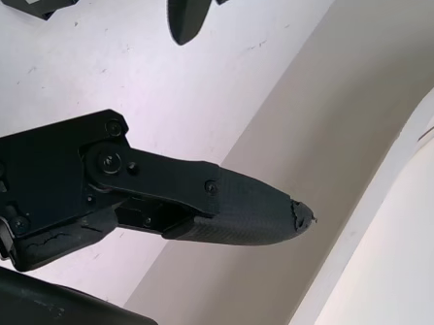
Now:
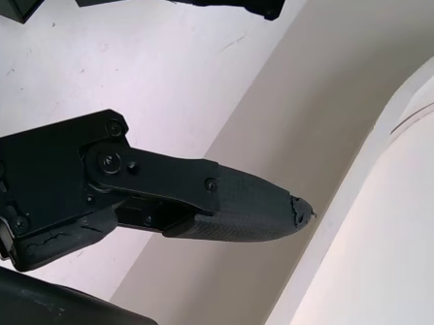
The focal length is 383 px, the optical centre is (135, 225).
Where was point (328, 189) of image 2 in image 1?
[351, 197]
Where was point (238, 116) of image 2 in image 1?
[258, 121]
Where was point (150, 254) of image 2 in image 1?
[167, 259]
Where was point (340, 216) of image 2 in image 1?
[363, 225]
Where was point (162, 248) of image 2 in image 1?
[179, 253]
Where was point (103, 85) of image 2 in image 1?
[124, 86]
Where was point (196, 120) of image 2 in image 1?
[216, 124]
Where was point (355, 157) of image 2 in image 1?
[380, 165]
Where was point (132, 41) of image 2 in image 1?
[154, 42]
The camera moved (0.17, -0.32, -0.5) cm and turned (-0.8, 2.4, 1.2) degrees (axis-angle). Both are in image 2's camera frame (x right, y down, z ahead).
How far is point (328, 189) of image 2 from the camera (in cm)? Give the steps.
Same point in image 1: (351, 197)
Lens distortion: small
Corrected for the turn = (351, 197) rotated by (0.8, -2.4, -1.2) degrees = (330, 188)
Parallax in x = 330 - 328 = 2 px, too small to triangulate
Depth ~ 98.6 cm
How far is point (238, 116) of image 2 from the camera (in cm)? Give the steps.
Same point in image 1: (258, 121)
Lens distortion: small
Corrected for the turn = (258, 121) rotated by (0.8, -2.4, -1.2) degrees = (239, 114)
Parallax in y = 114 - 116 = -2 px, too small to triangulate
Depth ~ 88.2 cm
